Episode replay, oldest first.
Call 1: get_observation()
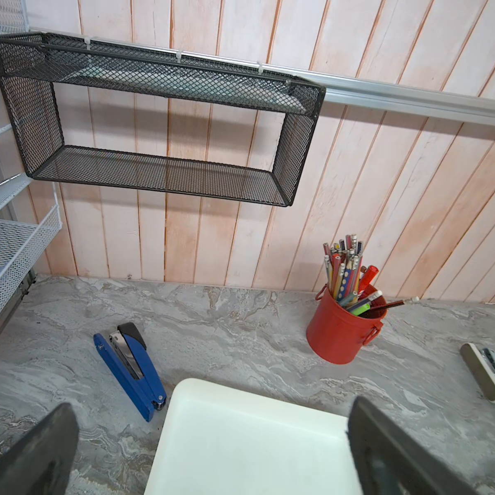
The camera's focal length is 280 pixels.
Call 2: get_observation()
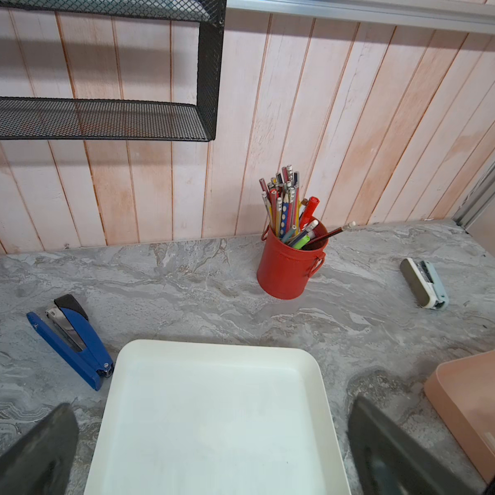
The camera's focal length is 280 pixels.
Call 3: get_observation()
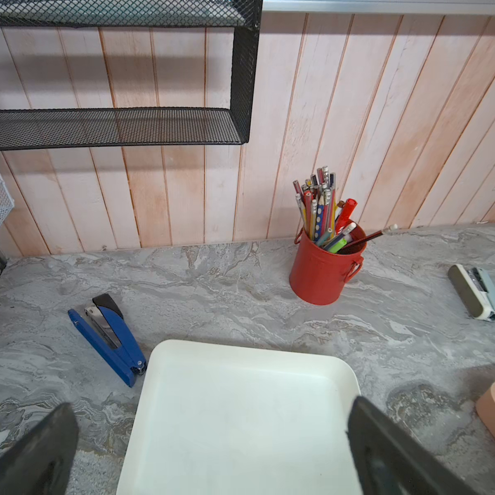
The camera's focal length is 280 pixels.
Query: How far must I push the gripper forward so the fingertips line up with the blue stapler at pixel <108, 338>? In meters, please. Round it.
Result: approximately 0.24 meters
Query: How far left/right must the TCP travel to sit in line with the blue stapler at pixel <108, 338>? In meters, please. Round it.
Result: 0.15 meters to the left
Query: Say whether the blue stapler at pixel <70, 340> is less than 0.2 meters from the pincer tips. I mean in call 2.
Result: no
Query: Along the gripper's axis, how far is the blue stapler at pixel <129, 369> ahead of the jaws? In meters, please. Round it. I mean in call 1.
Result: approximately 0.23 meters
